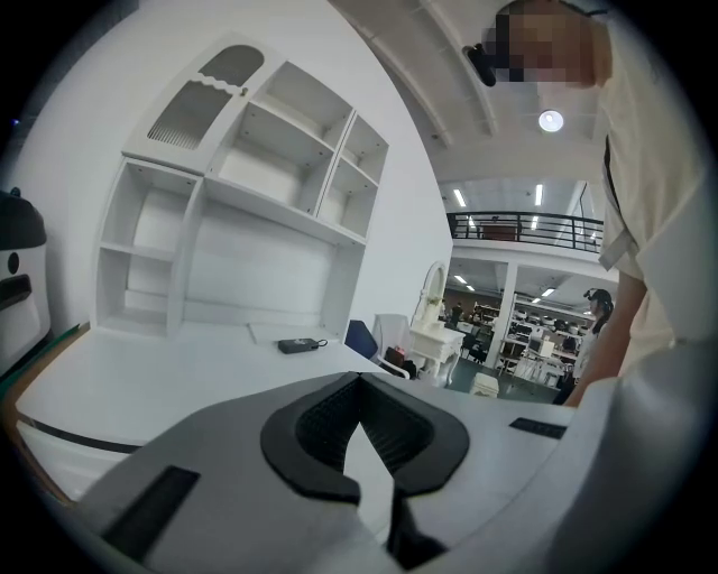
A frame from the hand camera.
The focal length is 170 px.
Question: How much larger is the depth of the spot at pixel (493, 387) than that of the spot at pixel (246, 264), in feet? Round it. Format: JSON
Answer: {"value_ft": 2}

Question: Would you say the spot at pixel (448, 265) sits under 4 feet away from the camera? Format: JSON
Answer: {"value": false}

Question: Find the distance between the spot at pixel (352, 281) and the spot at pixel (511, 269). [feet] Round it. Format: JSON
Answer: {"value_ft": 13}

Question: Between the spot at pixel (352, 281) and the spot at pixel (511, 269), which is nearer the lens? Format: JSON
Answer: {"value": "spot at pixel (352, 281)"}

Question: Which has the larger distance to the camera, the spot at pixel (376, 298) or the spot at pixel (419, 295)? Format: JSON
Answer: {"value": "spot at pixel (419, 295)"}

Question: I need the actual distance from the spot at pixel (493, 387) to the spot at pixel (376, 298), not the on-screen one. [feet] Round it. Format: JSON
Answer: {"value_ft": 5}

